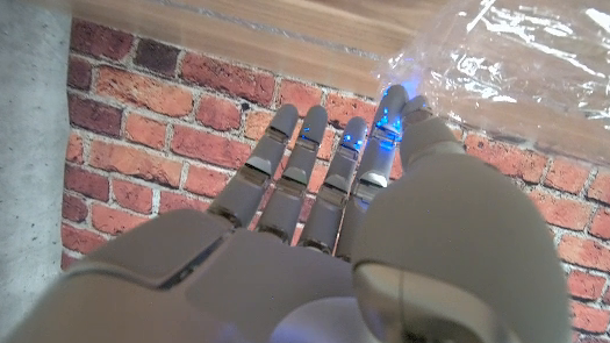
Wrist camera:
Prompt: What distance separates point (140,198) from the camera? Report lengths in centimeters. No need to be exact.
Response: Around 61 cm

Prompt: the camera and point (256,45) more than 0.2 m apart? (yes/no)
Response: Yes

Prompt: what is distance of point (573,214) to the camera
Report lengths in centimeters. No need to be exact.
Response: Around 49 cm

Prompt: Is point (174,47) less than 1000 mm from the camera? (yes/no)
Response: Yes

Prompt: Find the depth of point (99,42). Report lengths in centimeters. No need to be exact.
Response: Around 58 cm

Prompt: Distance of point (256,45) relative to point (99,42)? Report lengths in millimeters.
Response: Around 408 mm

